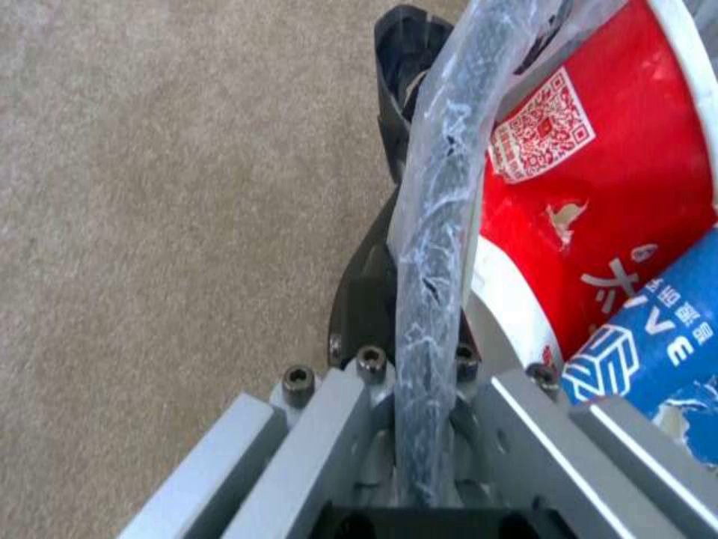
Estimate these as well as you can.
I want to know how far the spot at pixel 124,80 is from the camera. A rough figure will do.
Close to 44 centimeters.
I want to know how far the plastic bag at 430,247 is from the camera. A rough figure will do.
Close to 9 centimeters.
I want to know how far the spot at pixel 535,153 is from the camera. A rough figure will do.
Close to 17 centimeters.
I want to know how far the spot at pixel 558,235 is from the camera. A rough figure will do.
Close to 17 centimeters.
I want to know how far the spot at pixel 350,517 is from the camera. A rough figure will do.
Close to 6 centimeters.
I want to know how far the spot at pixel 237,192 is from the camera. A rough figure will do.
Close to 42 centimeters.
